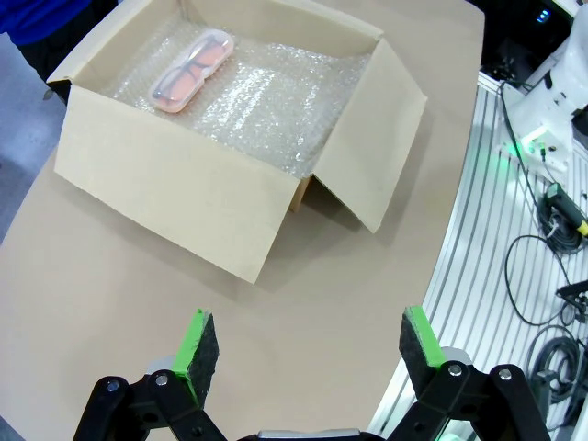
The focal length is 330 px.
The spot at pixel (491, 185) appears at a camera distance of 642mm.
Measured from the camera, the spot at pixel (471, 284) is 571mm away.
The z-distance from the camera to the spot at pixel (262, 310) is 390mm.
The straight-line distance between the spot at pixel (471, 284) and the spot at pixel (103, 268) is 623mm.
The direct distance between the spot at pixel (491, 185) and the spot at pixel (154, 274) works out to 676mm.
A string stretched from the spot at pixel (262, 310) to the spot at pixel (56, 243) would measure 306mm.
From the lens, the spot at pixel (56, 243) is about 385mm away.
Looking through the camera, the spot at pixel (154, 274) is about 390mm away.
